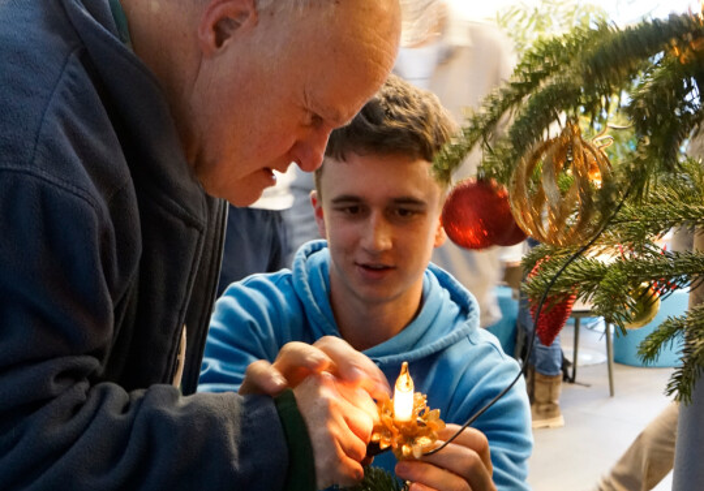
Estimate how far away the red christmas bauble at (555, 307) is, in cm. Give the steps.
Endpoints: (544, 258), (549, 346)
Real span ≈ 10.3 cm
Span in the image = √((549 − 544)² + (346 − 258)²) = 88 px
Focal length ≈ 750 px
Depth = focal length × real span / span in the image = 750 × 10.3 / 88 = 87.8 cm
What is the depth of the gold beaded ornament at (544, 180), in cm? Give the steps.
Endpoints: (577, 123), (534, 239)
Real span ≈ 9.7 cm
Span in the image = √((577 − 534)² + (239 − 123)²) = 124 px
Depth = focal length × real span / span in the image = 750 × 9.7 / 124 = 58.7 cm
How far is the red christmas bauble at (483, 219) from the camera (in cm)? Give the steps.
Endpoints: (443, 229), (521, 229)
Real span ≈ 7.8 cm
Span in the image = 521 − 443 = 78 px
Depth = focal length × real span / span in the image = 750 × 7.8 / 78 = 75.0 cm
